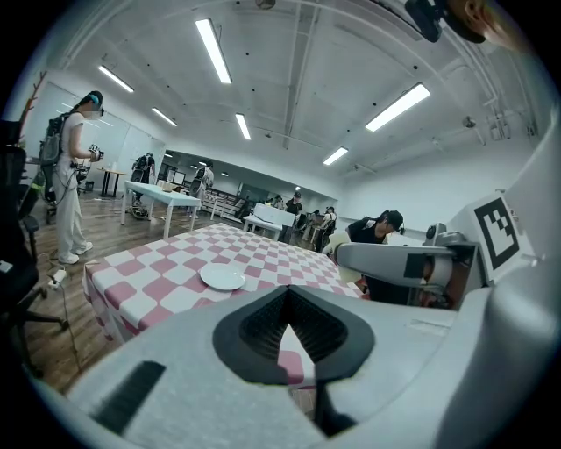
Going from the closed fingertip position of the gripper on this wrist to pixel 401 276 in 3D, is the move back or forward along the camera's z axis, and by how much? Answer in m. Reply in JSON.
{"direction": "back", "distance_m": 0.032}

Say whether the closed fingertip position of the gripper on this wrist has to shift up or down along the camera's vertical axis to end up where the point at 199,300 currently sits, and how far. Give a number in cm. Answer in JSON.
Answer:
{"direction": "down", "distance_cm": 14.2}

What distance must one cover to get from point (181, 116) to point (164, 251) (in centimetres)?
650.2

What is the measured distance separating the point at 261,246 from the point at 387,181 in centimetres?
370.0

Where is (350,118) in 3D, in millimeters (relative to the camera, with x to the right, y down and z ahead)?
(1444, -2243, 2241)

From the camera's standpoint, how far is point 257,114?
3.25 m

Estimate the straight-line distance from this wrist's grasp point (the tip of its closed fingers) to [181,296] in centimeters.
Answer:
32.4

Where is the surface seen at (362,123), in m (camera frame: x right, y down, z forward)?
(1.695, -2.133, 2.186)

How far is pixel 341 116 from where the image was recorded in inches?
90.01

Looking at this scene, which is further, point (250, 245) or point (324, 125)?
point (324, 125)

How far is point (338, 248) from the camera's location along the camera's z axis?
142mm

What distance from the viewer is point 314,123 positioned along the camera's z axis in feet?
9.41

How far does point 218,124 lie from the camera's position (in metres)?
4.07

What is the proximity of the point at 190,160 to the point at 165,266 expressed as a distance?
21.859 ft

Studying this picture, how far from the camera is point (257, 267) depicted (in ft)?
1.86

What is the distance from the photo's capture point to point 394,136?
2.01 meters

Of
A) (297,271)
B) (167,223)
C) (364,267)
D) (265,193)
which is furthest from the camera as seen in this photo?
(265,193)

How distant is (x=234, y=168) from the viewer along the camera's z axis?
17.355ft

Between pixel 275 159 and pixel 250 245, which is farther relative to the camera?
pixel 275 159

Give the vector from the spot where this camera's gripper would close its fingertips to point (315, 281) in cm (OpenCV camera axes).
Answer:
(14.3, 22.5, 47.5)

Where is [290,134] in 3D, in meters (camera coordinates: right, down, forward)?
(0.236, -2.767, 3.703)

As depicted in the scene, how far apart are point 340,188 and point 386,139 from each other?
9.215ft

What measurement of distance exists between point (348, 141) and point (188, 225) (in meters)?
4.53

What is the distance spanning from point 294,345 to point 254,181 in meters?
5.69

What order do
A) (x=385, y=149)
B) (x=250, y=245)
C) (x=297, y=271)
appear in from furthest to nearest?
(x=385, y=149)
(x=250, y=245)
(x=297, y=271)

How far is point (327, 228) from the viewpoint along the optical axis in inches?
149.73

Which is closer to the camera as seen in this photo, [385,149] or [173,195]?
[173,195]
